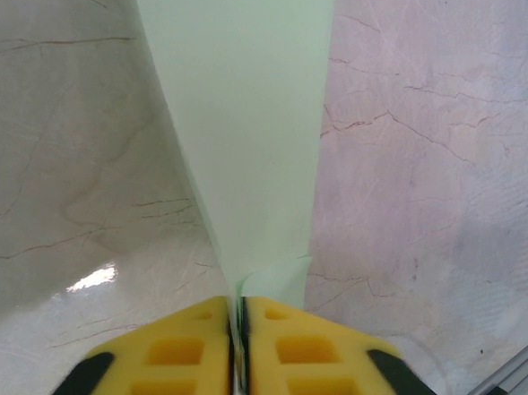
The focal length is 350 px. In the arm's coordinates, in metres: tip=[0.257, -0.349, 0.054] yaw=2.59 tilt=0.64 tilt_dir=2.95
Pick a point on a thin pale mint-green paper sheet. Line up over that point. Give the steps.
Thin pale mint-green paper sheet: pixel (238, 34)
Spot straight below the gripper: (179, 263)
Gap right in the image ≈ 0.022 m
Gap up in the image ≈ 0.075 m
Image right, in the arm's axes = (cos(yaw), sin(yaw)) = (cos(2.59), sin(2.59)) = (-0.852, 0.524)
Image up, in the arm's axes = (-sin(yaw), cos(yaw)) = (-0.524, -0.852)
Move = gap right * image right + gap up * image up = 0.022 * (-0.852, 0.524) + 0.075 * (-0.524, -0.852) = (-0.058, -0.052) m
New position = tip + move = (0.257, -0.349) + (-0.058, -0.052) = (0.199, -0.401) m
Length of the move = sqrt((-0.058)^2 + (-0.052)^2) = 0.078 m
Lined up to begin with (within 0.02 m)? 0.078 >= 0.02, so no
